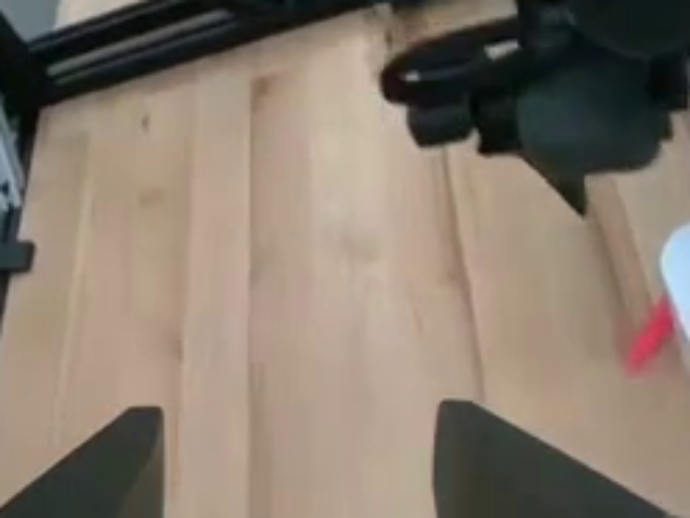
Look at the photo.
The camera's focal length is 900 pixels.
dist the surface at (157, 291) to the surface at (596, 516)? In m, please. Straight line: 0.558 meters.
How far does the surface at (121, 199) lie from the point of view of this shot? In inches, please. Looks like 26.6 inches.
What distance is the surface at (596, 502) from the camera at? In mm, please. It's about 81 millimeters away.
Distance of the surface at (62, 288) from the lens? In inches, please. About 25.2 inches.
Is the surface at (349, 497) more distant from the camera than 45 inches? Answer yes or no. No.
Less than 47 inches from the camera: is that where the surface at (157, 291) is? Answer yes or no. Yes.
